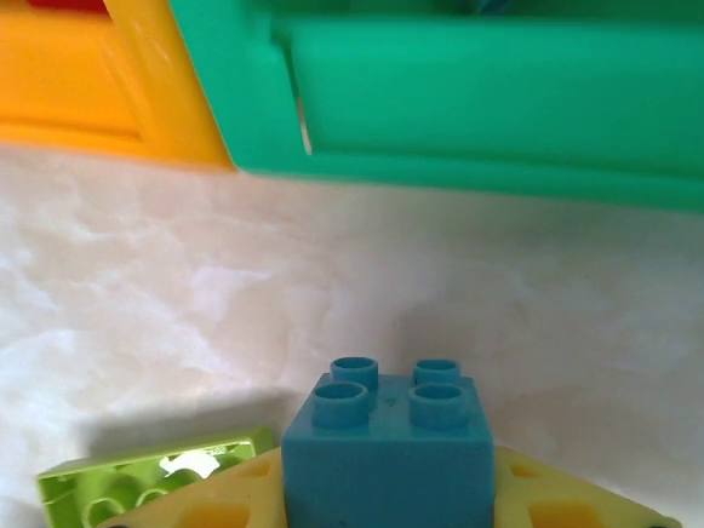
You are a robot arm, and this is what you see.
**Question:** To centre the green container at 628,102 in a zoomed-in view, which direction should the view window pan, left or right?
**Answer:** Right.

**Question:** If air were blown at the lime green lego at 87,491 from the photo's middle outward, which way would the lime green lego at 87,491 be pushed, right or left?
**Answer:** Left.

